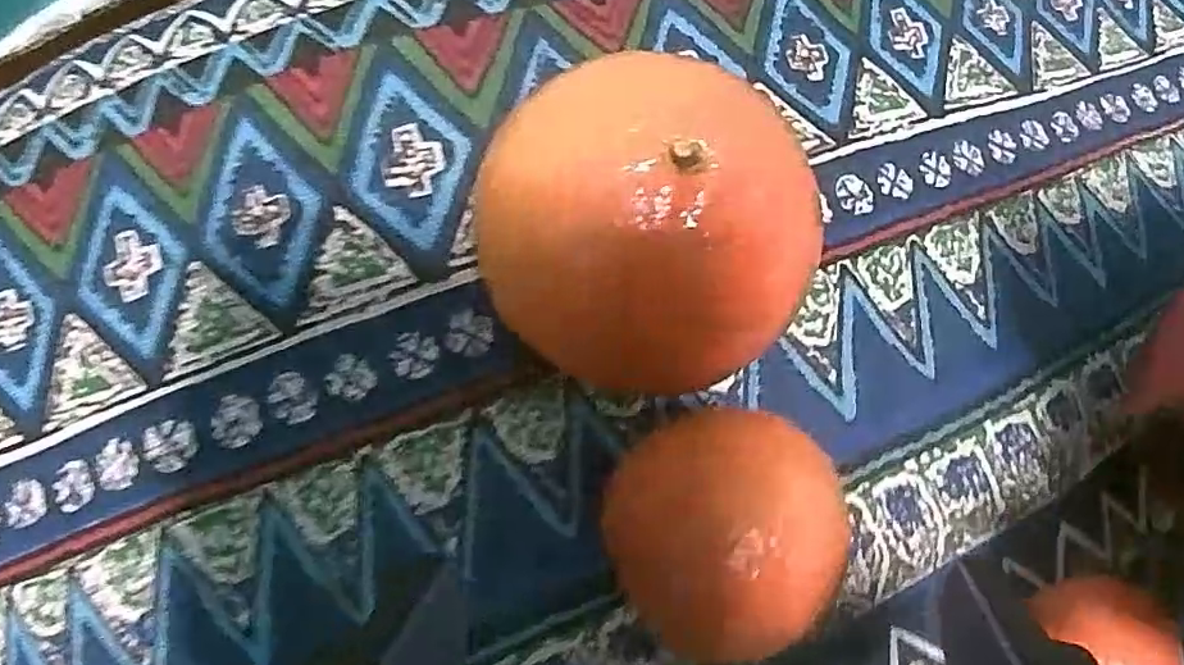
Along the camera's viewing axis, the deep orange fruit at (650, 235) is 127mm out.
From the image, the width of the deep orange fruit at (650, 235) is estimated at 62mm.
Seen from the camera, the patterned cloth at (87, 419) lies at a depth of 135mm.
